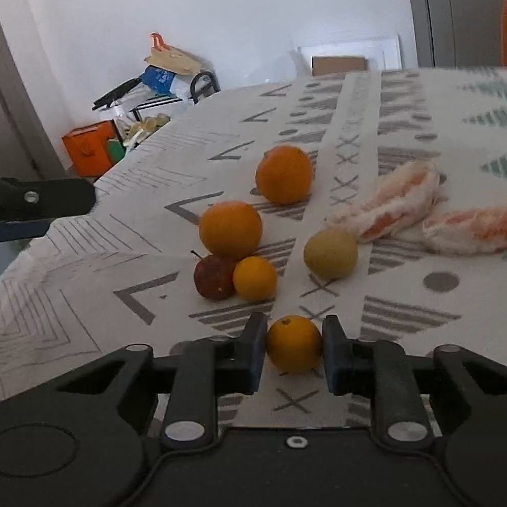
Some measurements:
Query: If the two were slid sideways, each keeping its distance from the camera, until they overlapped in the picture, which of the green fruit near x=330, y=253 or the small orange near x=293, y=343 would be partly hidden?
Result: the green fruit
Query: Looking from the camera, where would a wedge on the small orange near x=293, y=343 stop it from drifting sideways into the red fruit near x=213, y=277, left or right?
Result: left
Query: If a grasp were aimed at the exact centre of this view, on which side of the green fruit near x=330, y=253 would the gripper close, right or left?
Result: left
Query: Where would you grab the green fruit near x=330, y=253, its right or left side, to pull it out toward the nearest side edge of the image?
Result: right
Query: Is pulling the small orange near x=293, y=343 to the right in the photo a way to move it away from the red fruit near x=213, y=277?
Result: yes
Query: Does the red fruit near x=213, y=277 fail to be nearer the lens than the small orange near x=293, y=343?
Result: yes
